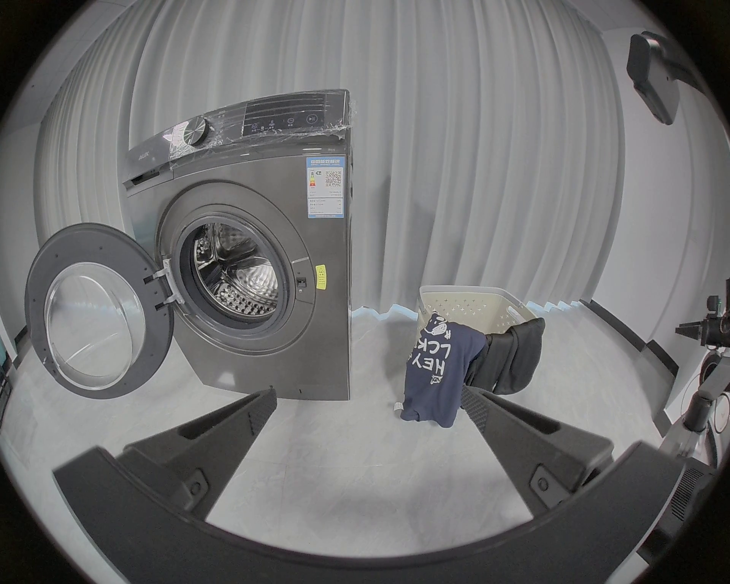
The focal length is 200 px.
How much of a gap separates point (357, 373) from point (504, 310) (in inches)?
24.89

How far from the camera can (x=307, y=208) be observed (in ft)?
1.116

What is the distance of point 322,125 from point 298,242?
0.717 ft

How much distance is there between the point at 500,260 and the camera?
1.037 m

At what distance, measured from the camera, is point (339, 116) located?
26.2 cm

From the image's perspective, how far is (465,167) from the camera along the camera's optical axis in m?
0.786

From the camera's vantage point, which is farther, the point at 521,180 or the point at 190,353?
the point at 521,180

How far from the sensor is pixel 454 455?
465 mm

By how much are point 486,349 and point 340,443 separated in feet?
1.671

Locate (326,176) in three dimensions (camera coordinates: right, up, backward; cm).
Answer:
(-6.8, 20.4, -31.5)

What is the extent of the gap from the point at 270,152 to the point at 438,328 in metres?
0.521

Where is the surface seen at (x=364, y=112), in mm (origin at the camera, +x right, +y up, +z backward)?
(-3, 784, -678)

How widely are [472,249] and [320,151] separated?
3.261 ft

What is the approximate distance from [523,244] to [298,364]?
4.223ft

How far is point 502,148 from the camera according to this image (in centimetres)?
72.5

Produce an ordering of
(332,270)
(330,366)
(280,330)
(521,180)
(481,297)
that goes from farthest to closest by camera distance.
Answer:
(521,180)
(481,297)
(330,366)
(280,330)
(332,270)

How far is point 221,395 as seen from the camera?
60.2 centimetres

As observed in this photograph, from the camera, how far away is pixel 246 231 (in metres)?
0.356

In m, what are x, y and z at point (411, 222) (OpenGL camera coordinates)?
(0.233, 0.351, -0.953)

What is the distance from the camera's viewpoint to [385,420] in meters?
0.586

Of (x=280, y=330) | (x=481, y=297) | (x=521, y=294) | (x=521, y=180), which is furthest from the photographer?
(x=521, y=294)

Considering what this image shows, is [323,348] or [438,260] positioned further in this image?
[438,260]

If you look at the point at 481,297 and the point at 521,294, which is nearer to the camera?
the point at 481,297
